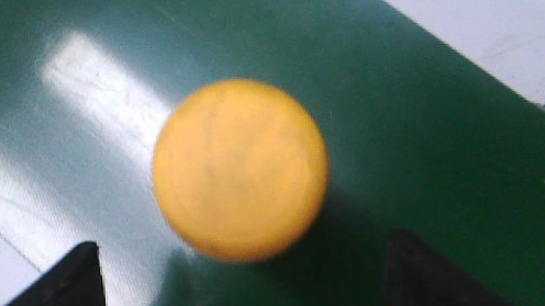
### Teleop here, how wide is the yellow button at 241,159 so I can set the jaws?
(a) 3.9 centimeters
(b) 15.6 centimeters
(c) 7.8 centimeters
a

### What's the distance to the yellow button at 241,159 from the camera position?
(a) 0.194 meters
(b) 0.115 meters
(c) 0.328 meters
b

